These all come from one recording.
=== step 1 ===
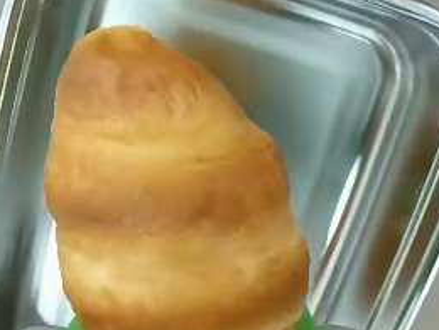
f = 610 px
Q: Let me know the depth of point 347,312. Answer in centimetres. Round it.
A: Approximately 20 centimeters
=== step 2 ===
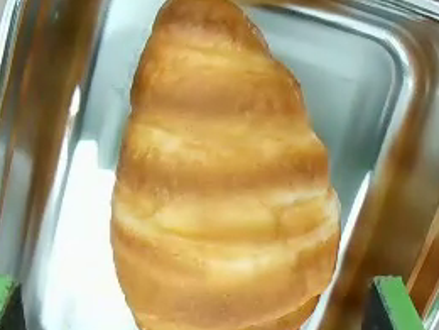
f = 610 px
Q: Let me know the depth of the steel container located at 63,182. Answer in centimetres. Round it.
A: Approximately 20 centimeters
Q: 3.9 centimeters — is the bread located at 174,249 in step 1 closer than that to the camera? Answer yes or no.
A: No
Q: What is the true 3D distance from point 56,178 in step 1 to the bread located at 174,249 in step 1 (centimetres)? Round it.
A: Approximately 2 centimeters
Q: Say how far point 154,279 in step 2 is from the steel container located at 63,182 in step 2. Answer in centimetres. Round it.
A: Approximately 5 centimeters
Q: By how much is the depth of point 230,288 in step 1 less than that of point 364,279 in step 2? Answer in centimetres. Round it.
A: 10 centimeters
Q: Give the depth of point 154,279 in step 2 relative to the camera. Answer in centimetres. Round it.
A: Approximately 17 centimeters
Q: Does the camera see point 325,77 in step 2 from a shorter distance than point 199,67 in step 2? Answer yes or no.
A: No
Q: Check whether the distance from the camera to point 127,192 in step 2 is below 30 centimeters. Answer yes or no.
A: Yes
